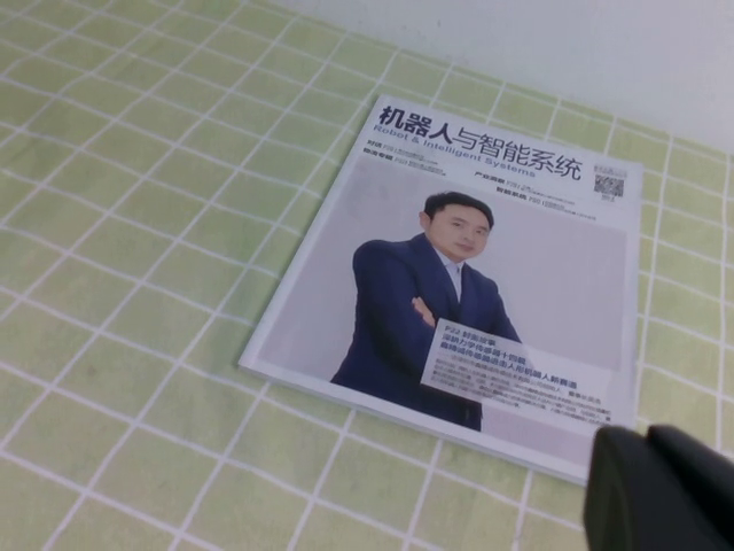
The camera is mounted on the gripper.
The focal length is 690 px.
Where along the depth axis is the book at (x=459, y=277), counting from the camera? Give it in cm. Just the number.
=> 43.7
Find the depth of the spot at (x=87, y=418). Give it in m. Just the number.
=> 0.346
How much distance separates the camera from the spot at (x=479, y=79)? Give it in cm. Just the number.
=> 58.0
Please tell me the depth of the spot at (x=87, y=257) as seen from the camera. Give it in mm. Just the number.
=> 408
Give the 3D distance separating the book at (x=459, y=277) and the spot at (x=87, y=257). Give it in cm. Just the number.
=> 22.3
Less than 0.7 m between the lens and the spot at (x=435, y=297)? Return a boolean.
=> True
